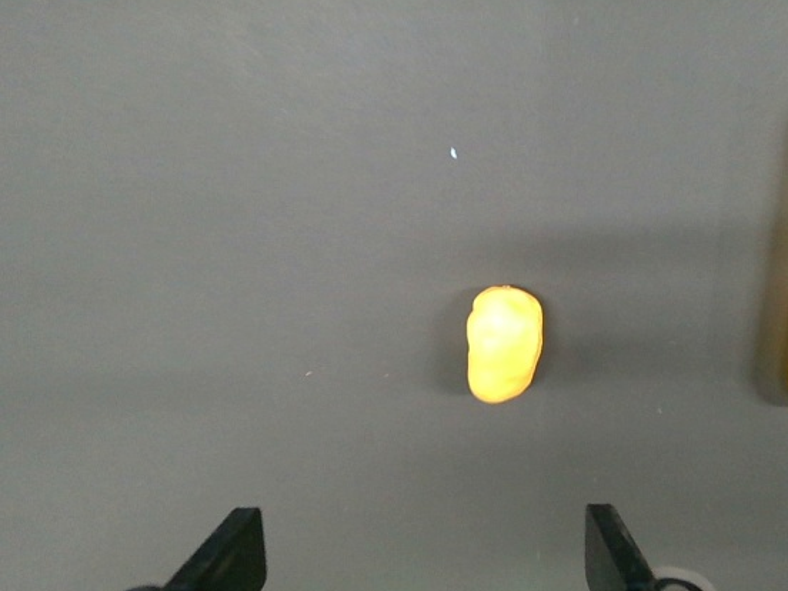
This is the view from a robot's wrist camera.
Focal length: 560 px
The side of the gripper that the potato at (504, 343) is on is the right.
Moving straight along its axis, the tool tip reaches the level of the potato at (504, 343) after 24.7 centimetres.
